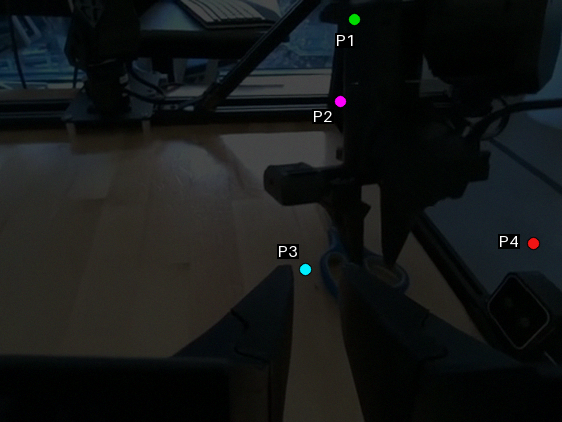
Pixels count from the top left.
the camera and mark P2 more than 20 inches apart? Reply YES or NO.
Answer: YES
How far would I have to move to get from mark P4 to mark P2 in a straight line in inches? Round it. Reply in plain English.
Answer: The distance is about 63 inches.
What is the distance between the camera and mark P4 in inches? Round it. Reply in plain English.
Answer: Somewhere near 70 inches.
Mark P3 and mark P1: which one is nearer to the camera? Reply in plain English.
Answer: Mark P1 is in front.
